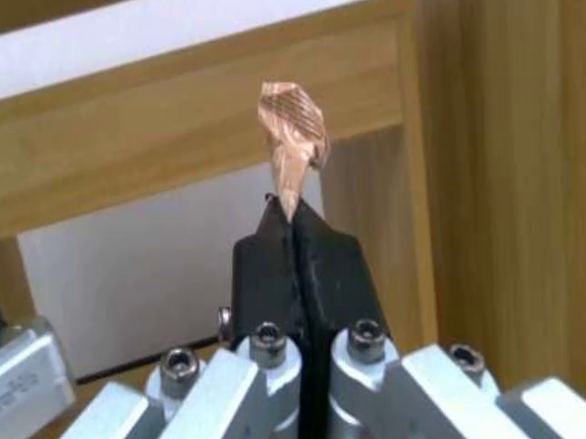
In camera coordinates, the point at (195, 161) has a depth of 15.8 in.
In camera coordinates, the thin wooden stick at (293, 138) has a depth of 5.6 in.
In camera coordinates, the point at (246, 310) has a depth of 4.1 in.
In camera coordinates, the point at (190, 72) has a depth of 15.3 in.
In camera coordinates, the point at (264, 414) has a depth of 3.4 in.
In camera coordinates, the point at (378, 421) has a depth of 3.6 in.
